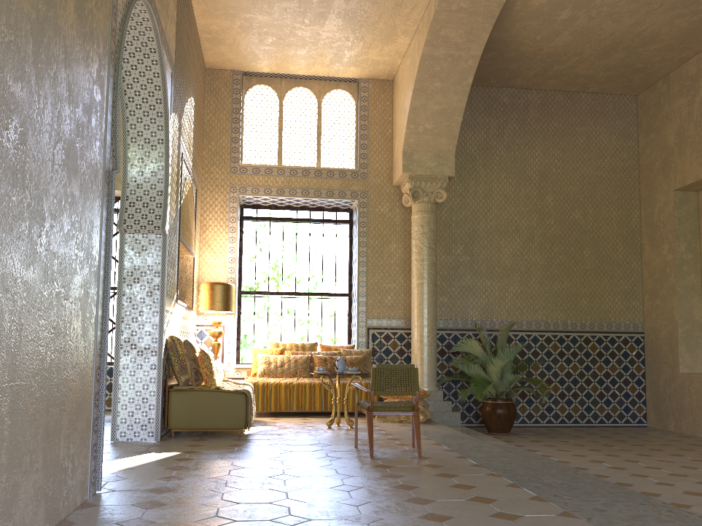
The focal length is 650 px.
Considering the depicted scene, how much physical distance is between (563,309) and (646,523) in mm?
10973

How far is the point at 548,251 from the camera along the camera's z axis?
1590 cm

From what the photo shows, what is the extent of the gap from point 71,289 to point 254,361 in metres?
9.21

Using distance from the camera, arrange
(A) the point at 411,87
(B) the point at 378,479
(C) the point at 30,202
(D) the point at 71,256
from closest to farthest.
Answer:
1. (C) the point at 30,202
2. (D) the point at 71,256
3. (B) the point at 378,479
4. (A) the point at 411,87

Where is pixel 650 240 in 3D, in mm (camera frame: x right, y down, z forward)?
(7307, -535, 15875)

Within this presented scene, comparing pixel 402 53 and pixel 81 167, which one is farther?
pixel 402 53

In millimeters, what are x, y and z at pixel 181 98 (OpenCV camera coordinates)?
(-2953, -2864, 11381)

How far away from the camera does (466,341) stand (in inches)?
557

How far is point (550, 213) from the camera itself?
1605cm

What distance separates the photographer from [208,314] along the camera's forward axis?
1462 cm

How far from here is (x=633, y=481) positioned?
8824 mm

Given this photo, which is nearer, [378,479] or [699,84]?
[378,479]

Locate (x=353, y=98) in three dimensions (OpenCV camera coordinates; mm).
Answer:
(52, -4037, 16095)

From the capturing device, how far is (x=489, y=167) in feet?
52.5

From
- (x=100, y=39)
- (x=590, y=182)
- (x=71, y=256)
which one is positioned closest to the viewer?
(x=71, y=256)

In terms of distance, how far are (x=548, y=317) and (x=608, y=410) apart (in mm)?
2678

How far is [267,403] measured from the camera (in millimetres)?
13224

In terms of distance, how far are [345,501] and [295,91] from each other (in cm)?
1204

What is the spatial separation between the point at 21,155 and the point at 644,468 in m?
9.61

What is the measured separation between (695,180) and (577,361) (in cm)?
485

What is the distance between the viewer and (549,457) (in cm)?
1083

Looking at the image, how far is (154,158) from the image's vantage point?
990 centimetres

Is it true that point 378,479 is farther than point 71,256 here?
Yes
